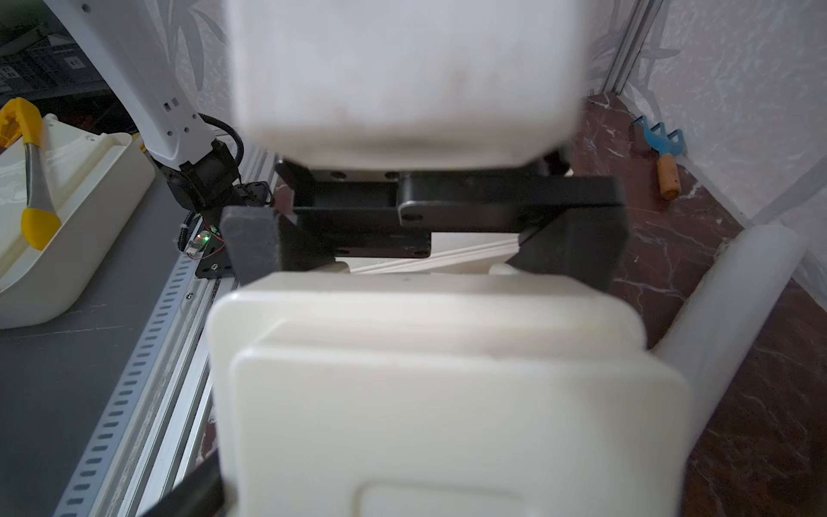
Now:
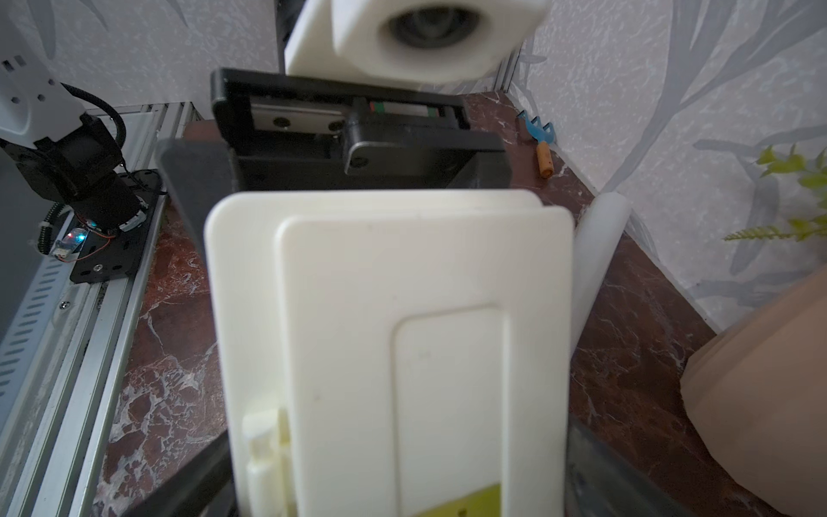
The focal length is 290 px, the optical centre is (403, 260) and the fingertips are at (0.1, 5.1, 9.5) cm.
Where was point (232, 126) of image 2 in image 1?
[294, 180]
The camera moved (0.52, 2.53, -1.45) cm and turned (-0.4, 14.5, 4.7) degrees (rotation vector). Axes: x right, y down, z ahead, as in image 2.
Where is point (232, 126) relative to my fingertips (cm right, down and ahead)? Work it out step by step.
In image 1: (294, 180)
Lens distortion: small
With the camera's turn undone = (294, 180) rotated by (0.4, -14.5, -4.7) degrees = (191, 180)
Parallax in y = 180 - 126 = 54 px
Pixels from centre = 180 - 260 = -80 px
Depth = (focal length · move down - pixels from centre · move ahead) / parallax = (290 · 2.53 - (-80) · (-1.45)) / 54 = (733.7 - 116) / 54 = 617.7 / 54 = 11.4 cm
Right of the camera ≈ -6.7 cm
Down from the camera ≈ -4.9 cm
From the fingertips = (right, down, depth) - fingertips = (-6.7, -4.9, 11.4) - (0.1, 5.1, 9.5) = (-6.8, -10.0, 1.9) cm
Between the fingers? no
